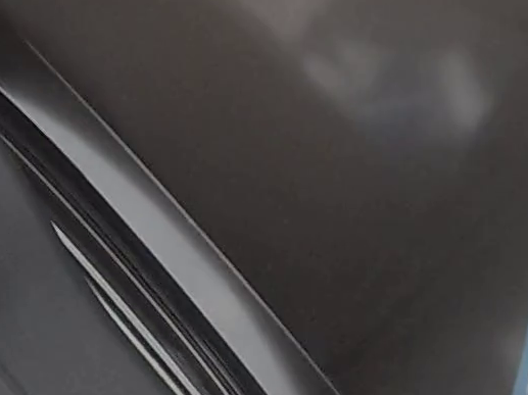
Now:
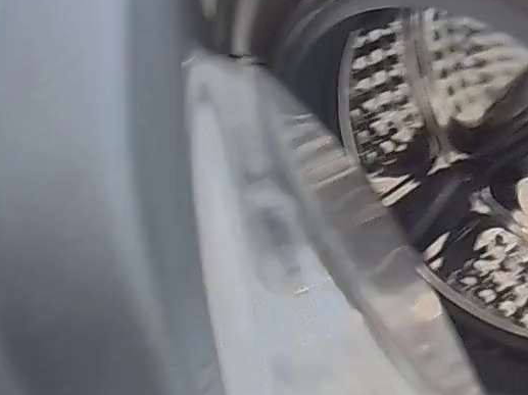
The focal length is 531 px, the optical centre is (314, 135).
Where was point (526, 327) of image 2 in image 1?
out of view
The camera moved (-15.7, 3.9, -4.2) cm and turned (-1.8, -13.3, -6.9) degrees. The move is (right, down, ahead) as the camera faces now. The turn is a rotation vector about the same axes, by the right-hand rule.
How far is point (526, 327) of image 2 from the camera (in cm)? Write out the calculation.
Match in image 1: out of view, so can't triangulate
Depth: about 39.4 cm
